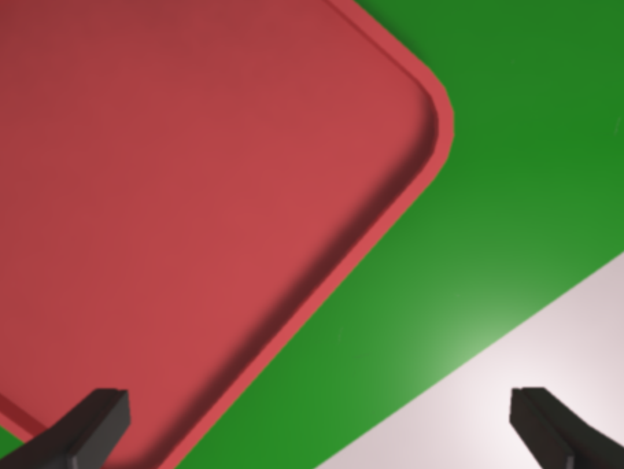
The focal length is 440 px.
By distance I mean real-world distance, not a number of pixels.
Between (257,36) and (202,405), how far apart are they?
0.20 metres

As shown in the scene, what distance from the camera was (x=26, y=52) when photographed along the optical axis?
0.22m

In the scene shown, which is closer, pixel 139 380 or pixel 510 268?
pixel 510 268

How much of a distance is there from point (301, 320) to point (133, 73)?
0.15 metres

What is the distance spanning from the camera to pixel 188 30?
0.696ft

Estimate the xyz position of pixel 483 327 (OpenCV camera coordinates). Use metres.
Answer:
(0.091, 0.049, 0.235)

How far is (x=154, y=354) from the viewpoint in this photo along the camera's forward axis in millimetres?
247

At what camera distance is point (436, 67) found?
0.21m

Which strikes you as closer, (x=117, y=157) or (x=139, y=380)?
(x=117, y=157)

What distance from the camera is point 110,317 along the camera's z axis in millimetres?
244

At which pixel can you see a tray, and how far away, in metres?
(172,187), 0.228 metres

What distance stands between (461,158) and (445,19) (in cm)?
6.5

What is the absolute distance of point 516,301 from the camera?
23.1 centimetres

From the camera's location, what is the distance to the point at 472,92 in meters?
0.21

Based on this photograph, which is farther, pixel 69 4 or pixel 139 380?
pixel 139 380

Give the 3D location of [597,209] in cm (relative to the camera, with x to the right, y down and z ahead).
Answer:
(14.3, -1.3, 21.9)

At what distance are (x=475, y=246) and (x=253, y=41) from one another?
15.0 cm

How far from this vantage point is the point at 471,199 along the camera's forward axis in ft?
0.73
